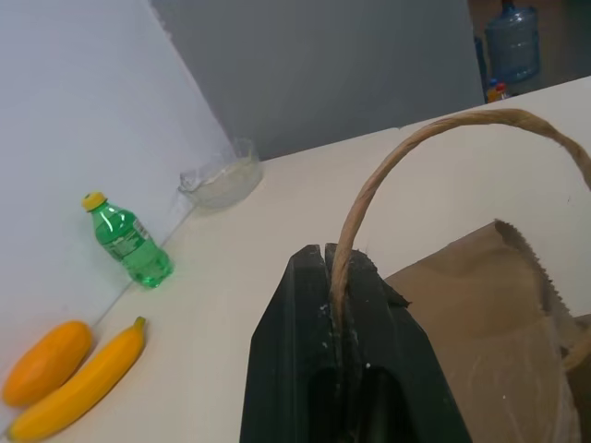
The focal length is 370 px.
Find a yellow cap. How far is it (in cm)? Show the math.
Pixel: (93, 200)
Edge pixels: (83, 207), (101, 194)
Size in pixels = sqrt((101 - 83)**2 + (207 - 194)**2) = 22 px
Physical size ~ 2.9 cm
Depth = focal length * physical size / size in pixels = 370 * 2.9 / 22 = 48.8 cm
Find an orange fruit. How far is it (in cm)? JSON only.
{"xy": [42, 365], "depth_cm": 43.4}
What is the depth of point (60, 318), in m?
0.50
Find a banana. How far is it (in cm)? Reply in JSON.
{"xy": [83, 387], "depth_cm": 39.6}
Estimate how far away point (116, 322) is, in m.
0.52
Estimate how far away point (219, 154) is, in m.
0.79
